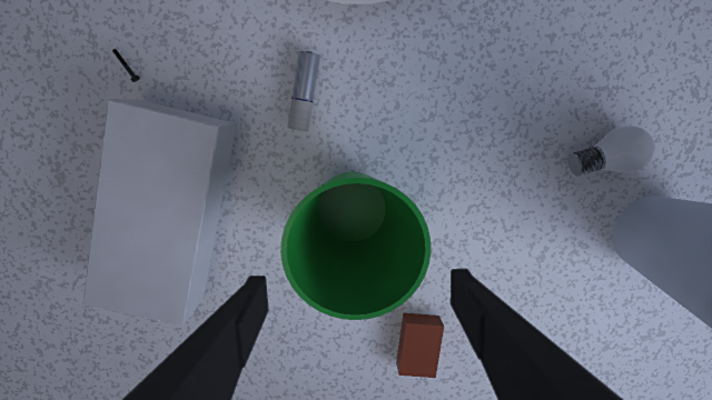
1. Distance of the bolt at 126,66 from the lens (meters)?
0.273 m
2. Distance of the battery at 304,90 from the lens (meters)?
0.271 m
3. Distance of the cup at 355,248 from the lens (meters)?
0.295 m
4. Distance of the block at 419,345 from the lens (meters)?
0.312 m
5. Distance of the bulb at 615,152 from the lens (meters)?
0.274 m
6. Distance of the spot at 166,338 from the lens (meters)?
0.322 m
